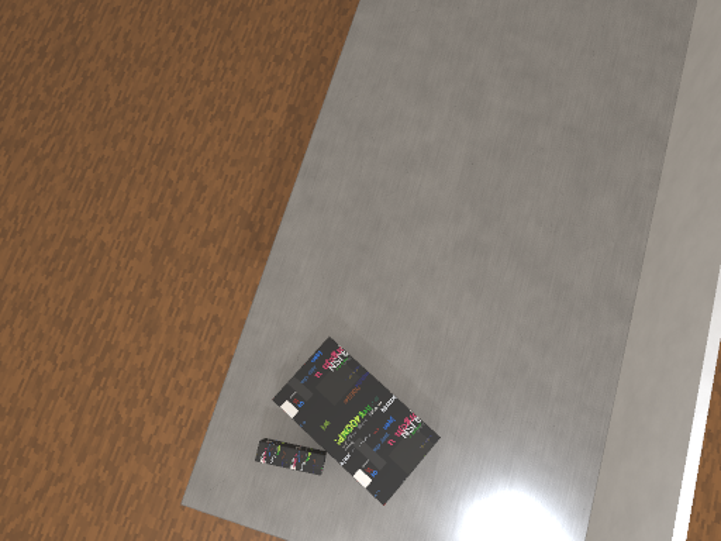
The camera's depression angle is 78 deg.
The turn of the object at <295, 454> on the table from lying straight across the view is 12 deg.
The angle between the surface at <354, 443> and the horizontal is 0 deg.
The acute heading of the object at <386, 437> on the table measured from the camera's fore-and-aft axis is 48 deg.
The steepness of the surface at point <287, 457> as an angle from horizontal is 0 deg.
